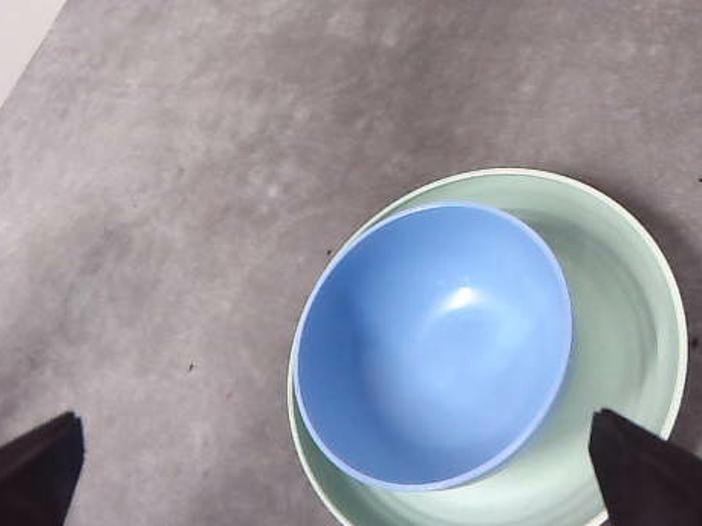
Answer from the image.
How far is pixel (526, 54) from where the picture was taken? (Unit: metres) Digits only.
0.424
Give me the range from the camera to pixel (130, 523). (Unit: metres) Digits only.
0.424
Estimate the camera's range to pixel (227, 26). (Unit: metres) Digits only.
0.616
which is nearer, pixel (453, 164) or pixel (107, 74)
pixel (453, 164)
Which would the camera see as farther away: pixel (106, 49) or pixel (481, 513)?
pixel (106, 49)
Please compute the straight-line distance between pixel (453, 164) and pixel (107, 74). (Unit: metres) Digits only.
0.432
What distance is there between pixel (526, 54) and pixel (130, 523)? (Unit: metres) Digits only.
0.377
